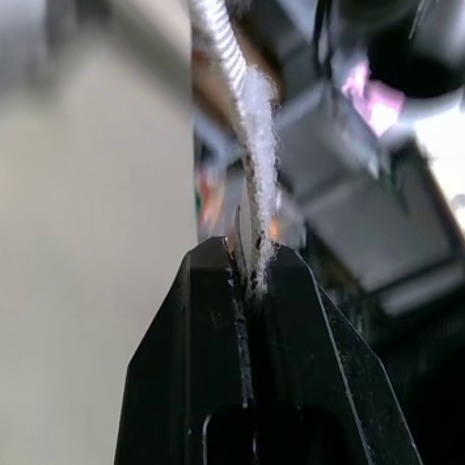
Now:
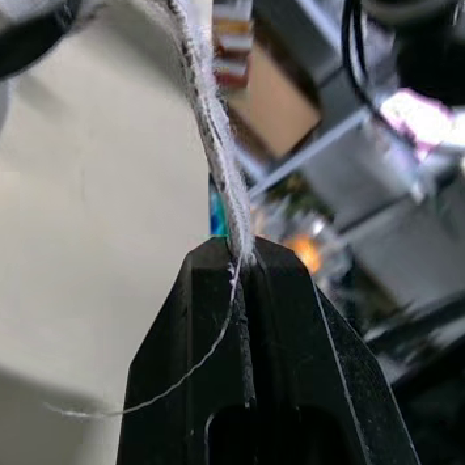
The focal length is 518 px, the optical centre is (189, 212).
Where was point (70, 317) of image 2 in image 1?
[102, 326]
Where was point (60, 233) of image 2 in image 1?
[88, 252]
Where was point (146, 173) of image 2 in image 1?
[148, 186]
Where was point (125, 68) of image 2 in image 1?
[124, 83]
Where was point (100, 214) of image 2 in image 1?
[116, 230]
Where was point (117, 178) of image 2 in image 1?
[126, 194]
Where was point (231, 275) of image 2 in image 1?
on the gripper
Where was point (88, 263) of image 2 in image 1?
[111, 277]
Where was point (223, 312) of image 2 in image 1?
on the gripper
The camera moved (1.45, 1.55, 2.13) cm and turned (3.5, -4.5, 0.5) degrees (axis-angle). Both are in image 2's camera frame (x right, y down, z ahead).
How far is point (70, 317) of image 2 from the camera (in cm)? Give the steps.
Match in image 1: (102, 326)
Lens distortion: small
Corrected for the turn = (102, 326) rotated by (-3.5, 4.5, -0.5) degrees = (144, 359)
Shift in x = 144 - 70 = 74 px
Pixels from centre = 144 - 189 = -45 px
Depth = (focal length * move right - pixels from centre * move ahead) / shift = (518 * 1.45 - (-45) * 2.13) / 74 = (751.1 - (-95.85)) / 74 = 846.95 / 74 = 11.4 cm
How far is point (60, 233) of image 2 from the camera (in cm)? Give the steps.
Match in image 1: (88, 252)
Lens distortion: small
Corrected for the turn = (88, 252) rotated by (-3.5, 4.5, -0.5) degrees = (130, 284)
Shift in x = 130 - 60 = 70 px
Pixels from centre = 130 - 189 = -59 px
Depth = (focal length * move right - pixels from centre * move ahead) / shift = (518 * 1.45 - (-59) * 2.13) / 70 = (751.1 - (-125.67)) / 70 = 876.77 / 70 = 12.5 cm
